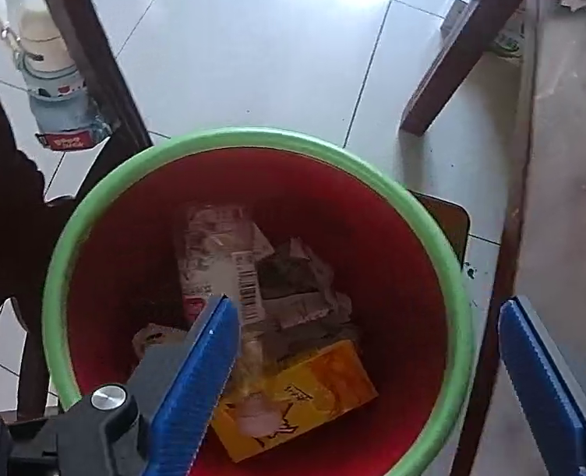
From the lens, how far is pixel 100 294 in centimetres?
29.9

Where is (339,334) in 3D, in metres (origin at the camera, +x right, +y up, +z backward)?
(0.043, -0.094, -0.457)

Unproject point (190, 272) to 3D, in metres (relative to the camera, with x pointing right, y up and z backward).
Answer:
(-0.070, -0.024, -0.321)

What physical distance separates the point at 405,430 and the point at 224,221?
0.597 ft

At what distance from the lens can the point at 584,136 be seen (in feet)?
0.757

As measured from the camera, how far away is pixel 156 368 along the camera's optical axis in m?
0.096

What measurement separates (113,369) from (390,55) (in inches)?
40.65

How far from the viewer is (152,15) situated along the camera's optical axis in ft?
3.564

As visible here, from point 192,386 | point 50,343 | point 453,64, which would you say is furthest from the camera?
point 453,64

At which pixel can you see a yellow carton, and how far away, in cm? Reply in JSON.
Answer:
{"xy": [308, 393], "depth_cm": 35.6}

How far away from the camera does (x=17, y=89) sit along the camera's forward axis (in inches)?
39.45

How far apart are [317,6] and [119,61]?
52.2cm

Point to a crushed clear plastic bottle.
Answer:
(214, 252)

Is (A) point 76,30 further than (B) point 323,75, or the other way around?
(B) point 323,75

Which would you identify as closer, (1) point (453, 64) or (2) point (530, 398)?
(2) point (530, 398)

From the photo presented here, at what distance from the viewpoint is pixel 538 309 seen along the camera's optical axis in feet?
0.708

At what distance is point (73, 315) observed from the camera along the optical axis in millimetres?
263

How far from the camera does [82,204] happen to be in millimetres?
264

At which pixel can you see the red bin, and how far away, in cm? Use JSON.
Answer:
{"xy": [432, 260], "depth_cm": 27.5}

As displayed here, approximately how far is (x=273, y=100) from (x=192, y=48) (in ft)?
0.805
